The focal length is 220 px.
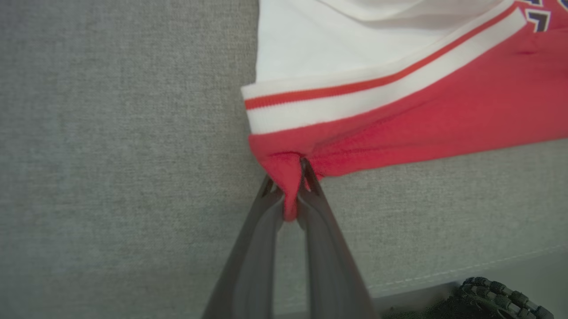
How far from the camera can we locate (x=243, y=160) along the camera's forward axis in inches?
4.04

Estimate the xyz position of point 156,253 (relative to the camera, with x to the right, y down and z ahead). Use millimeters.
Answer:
(-60, 48, 100)

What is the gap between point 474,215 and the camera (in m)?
0.120

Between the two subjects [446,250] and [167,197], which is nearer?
[167,197]

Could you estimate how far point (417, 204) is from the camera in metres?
0.115

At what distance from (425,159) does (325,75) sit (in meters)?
0.069

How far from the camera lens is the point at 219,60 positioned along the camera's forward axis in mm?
103

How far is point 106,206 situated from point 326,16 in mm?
140

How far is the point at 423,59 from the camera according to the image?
0.111m

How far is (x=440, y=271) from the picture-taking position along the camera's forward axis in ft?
0.403

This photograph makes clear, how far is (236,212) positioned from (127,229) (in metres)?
0.050

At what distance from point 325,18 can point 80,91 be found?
0.400 feet

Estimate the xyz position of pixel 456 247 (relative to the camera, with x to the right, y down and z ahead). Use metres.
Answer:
(0.101, 0.056, 0.121)

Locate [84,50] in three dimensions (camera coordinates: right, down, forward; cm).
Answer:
(-9.3, -4.8, 9.6)

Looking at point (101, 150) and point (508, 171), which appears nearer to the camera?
point (101, 150)

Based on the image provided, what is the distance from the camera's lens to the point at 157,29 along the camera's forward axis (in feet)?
0.330

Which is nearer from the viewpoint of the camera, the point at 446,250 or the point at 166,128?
the point at 166,128

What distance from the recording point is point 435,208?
0.382 ft

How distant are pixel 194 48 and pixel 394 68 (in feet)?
0.325

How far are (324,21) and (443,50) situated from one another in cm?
6.6

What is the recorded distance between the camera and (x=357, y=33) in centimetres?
11.0
